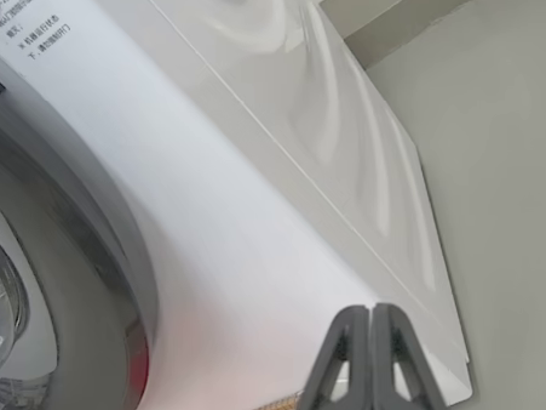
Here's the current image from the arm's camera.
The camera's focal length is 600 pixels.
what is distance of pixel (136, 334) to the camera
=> About 17.2 inches from the camera.
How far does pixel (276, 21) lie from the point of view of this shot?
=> That's 24.3 inches.
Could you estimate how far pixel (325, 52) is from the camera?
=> It's about 28.6 inches away.
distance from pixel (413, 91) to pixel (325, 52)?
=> roughly 17.5 inches
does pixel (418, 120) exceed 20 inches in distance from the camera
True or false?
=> true
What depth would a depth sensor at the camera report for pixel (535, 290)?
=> It's about 24.7 inches away.
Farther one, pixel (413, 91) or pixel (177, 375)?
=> Pixel (413, 91), by depth.
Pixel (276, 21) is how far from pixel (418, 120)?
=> About 19.2 inches.
